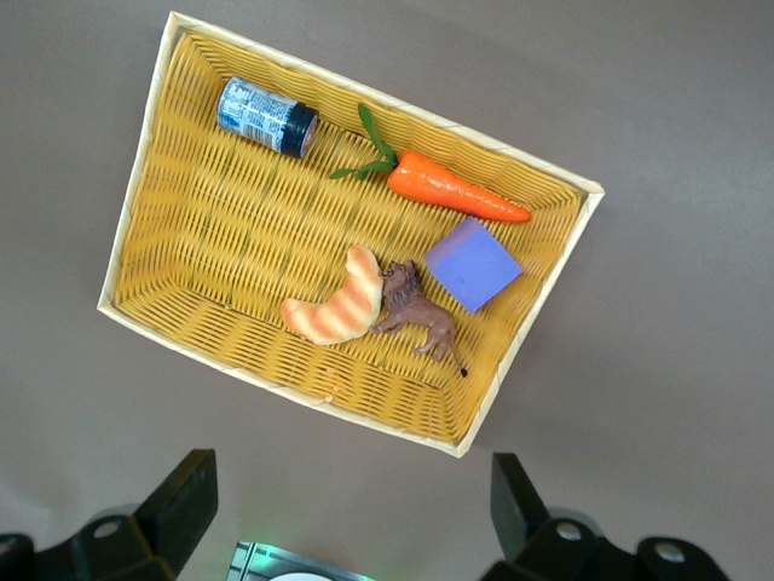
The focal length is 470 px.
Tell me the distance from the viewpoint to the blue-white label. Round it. around 0.40 m
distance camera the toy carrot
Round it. around 0.43 m
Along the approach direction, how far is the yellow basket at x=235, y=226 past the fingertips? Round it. around 0.33 m
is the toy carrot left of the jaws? no
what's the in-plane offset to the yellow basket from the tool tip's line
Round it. left by 0.15 m, up by 0.09 m
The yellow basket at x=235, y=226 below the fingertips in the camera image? no
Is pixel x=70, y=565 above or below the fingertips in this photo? below
